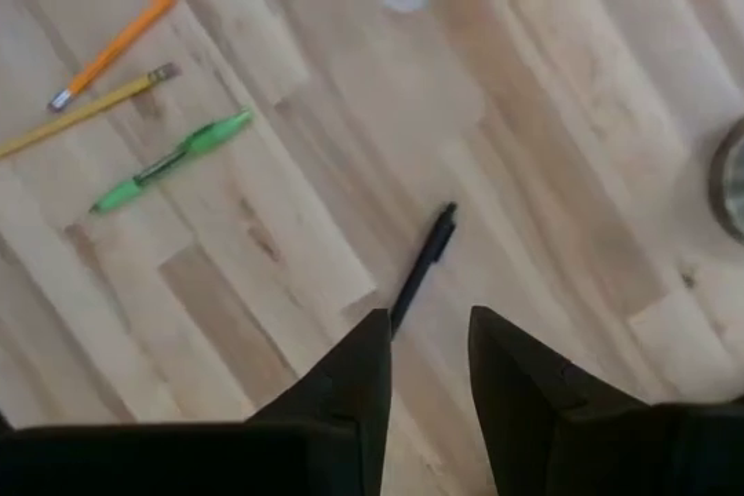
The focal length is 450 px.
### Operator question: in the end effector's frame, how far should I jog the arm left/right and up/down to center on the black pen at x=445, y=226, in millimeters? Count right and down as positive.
[30, 37]

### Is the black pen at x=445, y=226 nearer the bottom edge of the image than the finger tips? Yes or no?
No

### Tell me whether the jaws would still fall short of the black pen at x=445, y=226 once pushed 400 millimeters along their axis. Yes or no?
No

